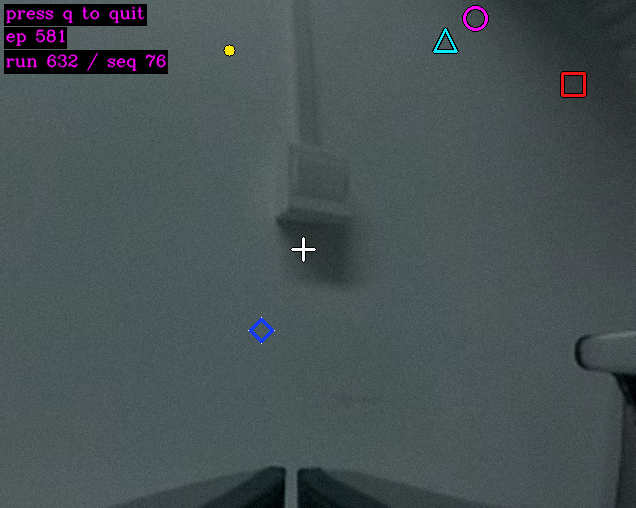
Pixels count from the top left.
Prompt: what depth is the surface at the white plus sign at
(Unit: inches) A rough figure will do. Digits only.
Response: 18

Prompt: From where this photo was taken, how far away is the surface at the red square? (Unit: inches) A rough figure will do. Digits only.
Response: 43

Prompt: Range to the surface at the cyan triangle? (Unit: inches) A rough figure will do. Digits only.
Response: 29

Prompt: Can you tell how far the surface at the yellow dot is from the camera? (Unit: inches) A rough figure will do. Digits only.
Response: 19

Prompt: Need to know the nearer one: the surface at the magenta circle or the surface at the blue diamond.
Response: surface at the blue diamond

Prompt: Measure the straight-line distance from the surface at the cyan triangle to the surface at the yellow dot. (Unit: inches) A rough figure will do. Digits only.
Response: 20

